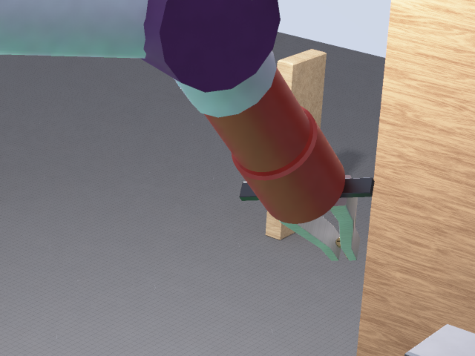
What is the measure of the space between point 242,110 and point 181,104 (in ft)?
13.87

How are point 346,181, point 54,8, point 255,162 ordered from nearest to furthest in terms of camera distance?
point 54,8
point 255,162
point 346,181

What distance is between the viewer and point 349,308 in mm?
3606

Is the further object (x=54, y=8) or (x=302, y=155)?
(x=302, y=155)

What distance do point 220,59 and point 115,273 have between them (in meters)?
2.96

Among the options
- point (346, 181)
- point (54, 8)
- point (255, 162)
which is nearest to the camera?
point (54, 8)

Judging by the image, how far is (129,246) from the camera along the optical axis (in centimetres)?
389.0

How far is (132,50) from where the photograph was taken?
797mm

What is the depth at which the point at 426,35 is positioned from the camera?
2573 mm

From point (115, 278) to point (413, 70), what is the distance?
134.3 centimetres

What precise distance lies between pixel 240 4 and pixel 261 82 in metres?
0.07

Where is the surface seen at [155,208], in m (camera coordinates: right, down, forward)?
(-0.239, 0.088, 4.159)

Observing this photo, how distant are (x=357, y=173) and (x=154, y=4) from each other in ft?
12.39

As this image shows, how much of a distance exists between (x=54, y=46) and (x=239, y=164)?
0.19 m

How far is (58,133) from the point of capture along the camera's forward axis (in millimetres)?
4713

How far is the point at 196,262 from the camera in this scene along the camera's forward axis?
150.36 inches

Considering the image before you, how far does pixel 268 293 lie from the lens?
3664 millimetres

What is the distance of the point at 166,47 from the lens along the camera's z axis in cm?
77.5

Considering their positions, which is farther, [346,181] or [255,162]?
[346,181]

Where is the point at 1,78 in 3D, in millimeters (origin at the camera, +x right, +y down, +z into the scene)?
(-866, -364, 5240)

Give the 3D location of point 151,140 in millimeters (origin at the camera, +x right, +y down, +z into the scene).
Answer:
(-283, -124, 4704)

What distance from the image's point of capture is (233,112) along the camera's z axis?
0.86m

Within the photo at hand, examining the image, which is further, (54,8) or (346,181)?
(346,181)
